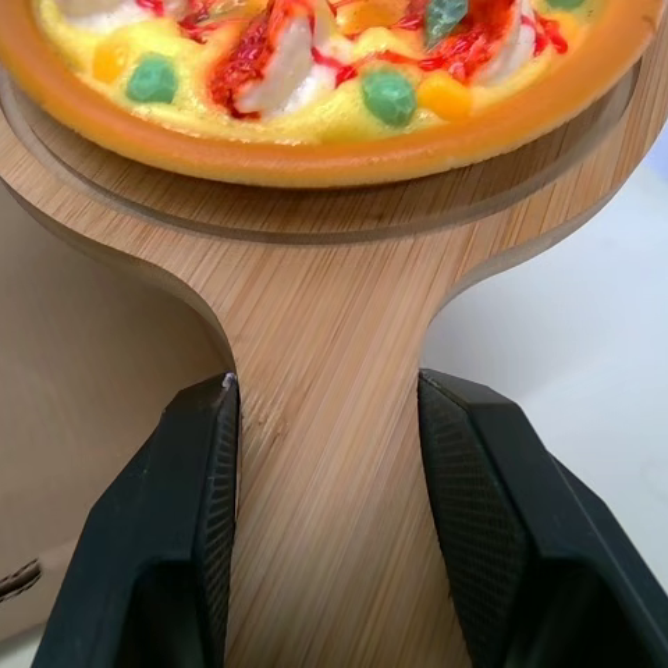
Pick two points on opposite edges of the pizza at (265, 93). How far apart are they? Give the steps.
True span ≈ 11.5 cm
Edges: (28, 93), (604, 93)
Apparent span = 604 - 28 = 576 px
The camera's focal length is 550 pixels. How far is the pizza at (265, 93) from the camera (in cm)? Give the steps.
Distance = focal length × true span / apparent span = 550 × 11.5 / 576 = 11.0 cm
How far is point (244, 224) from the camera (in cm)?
11.2
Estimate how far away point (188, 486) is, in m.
0.065
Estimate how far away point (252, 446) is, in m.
0.090
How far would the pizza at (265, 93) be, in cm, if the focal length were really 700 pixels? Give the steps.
Distance = focal length × true span / apparent span = 700 × 11.5 / 576 = 14.0 cm
